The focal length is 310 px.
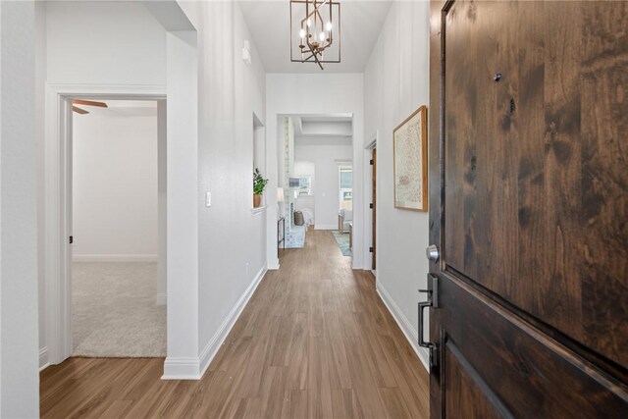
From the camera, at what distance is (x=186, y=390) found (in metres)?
1.89

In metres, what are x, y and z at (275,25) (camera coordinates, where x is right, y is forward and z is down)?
(-0.45, 3.55, -2.15)

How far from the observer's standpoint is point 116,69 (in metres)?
2.36

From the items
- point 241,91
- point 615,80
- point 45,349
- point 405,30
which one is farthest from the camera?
point 241,91

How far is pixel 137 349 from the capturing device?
2389mm

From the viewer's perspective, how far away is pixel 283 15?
3.37 meters

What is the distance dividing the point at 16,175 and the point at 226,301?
88.6 inches

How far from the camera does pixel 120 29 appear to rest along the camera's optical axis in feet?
7.78

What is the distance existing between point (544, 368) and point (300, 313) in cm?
274

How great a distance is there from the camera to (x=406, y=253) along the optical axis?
263cm

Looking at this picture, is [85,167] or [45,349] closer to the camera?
[45,349]

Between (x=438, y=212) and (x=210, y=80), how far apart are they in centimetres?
198

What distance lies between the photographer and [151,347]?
242cm

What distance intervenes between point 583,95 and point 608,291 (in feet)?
0.95

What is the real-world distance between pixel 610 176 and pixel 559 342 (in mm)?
275

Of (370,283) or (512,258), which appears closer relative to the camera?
(512,258)

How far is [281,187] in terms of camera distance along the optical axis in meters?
6.13

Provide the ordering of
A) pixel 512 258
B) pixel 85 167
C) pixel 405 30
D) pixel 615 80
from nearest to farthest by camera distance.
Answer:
pixel 615 80 → pixel 512 258 → pixel 405 30 → pixel 85 167

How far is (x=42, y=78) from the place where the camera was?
2.19m

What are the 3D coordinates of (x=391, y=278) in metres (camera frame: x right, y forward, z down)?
(0.81, 3.21, 0.72)

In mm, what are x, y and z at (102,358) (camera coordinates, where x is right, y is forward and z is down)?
(-1578, 2279, 1113)

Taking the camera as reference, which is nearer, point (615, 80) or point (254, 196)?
point (615, 80)

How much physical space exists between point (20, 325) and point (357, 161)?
4.56 meters
